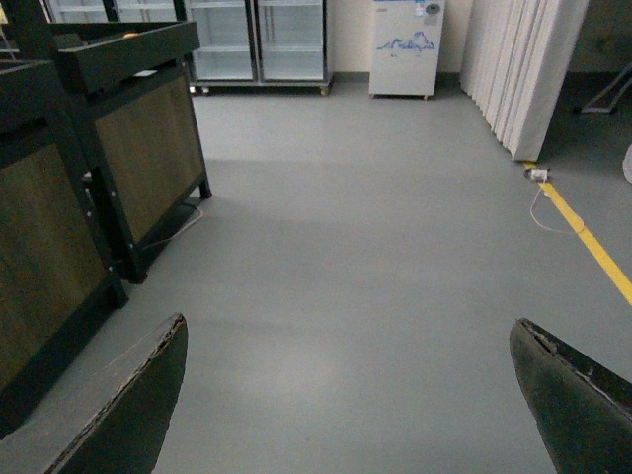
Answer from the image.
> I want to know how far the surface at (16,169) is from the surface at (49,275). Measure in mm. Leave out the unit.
256
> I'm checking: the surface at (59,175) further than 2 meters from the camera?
no
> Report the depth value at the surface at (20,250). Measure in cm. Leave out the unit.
87.0
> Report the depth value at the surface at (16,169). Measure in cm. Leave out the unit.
85.7
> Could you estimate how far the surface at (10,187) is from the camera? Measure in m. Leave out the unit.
0.844
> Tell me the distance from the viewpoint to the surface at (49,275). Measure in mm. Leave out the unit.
945
